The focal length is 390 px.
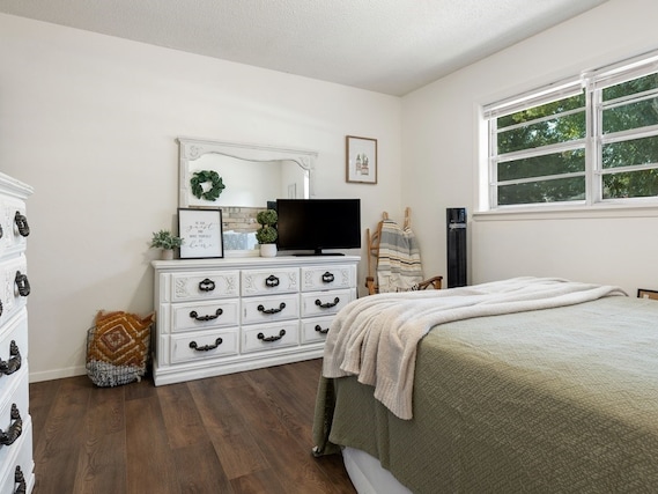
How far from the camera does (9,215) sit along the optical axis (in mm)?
1245

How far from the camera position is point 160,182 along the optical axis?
122 inches

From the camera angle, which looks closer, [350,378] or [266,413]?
[350,378]

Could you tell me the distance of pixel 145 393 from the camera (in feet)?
8.25

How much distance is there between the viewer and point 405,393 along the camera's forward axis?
3.91 ft

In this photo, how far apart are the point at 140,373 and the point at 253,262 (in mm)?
1082

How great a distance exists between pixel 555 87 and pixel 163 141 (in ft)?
9.72

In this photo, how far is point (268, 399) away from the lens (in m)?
2.41

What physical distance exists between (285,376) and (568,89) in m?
2.88

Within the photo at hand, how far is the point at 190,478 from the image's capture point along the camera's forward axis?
5.33 feet

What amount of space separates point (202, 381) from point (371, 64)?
2886mm

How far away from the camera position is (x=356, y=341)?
4.66 feet

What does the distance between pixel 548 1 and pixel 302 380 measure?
2.93 m

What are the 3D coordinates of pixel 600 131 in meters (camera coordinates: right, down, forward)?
(1.81, -0.77, 2.59)

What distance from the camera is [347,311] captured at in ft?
5.27

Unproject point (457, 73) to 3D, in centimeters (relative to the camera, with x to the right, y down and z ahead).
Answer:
(115, -156, 351)

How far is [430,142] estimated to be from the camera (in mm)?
3795

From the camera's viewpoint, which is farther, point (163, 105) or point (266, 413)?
point (163, 105)

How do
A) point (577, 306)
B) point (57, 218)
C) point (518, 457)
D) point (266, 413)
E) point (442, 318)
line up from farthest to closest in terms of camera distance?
point (57, 218) > point (266, 413) > point (577, 306) > point (442, 318) > point (518, 457)

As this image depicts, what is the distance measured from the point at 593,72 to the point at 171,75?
305 cm

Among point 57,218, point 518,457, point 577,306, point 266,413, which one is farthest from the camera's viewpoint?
point 57,218

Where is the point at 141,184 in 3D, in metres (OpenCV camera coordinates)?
(-1.44, -0.48, 3.03)

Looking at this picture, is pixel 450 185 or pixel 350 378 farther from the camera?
pixel 450 185
